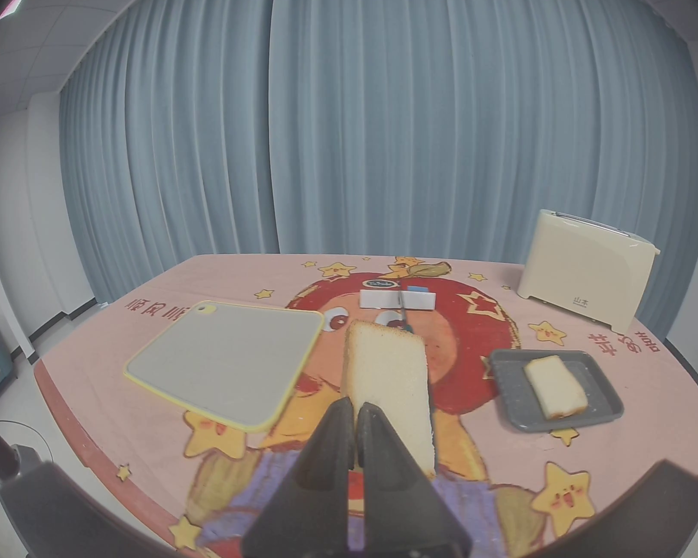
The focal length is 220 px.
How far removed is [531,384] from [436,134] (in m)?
0.957

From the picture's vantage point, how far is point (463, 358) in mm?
235

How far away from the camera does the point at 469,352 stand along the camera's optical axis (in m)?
0.243

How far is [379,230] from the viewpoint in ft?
3.361

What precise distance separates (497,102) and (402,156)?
489mm

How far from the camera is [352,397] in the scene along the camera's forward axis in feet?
0.272

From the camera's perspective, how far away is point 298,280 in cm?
45.3

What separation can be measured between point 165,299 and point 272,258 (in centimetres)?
28.4

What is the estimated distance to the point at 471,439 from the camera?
0.147 meters

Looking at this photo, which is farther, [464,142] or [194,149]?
[194,149]

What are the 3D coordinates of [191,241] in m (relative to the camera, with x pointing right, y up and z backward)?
(-1.004, 0.246, -1.255)

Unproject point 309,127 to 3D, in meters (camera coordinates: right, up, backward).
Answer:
(-0.178, 0.673, -0.880)

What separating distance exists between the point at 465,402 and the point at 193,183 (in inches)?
61.43

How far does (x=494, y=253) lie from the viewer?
95.6 cm

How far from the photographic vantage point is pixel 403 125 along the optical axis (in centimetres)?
80.9

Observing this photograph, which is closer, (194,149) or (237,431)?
(237,431)

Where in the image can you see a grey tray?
(599, 405)

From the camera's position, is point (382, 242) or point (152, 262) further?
point (152, 262)
